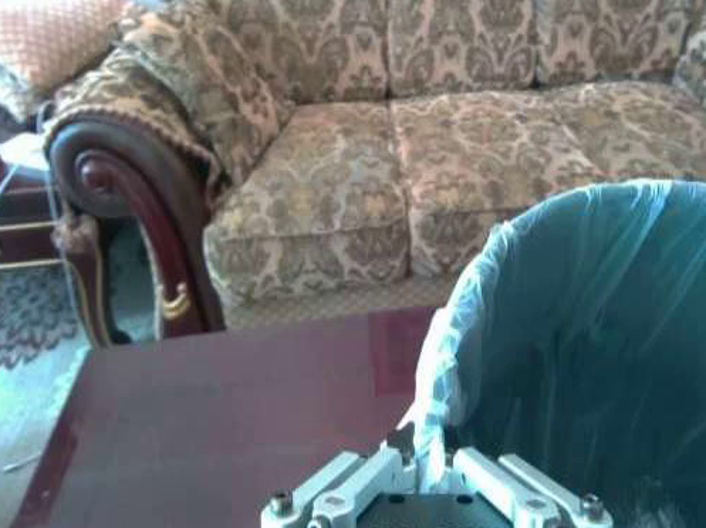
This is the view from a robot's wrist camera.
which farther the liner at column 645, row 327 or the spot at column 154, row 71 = the spot at column 154, row 71
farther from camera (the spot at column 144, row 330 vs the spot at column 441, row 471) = the spot at column 144, row 330
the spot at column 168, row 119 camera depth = 1.23 m
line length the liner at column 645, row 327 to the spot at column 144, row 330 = 1.48 m
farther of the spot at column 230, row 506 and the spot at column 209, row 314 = the spot at column 209, row 314
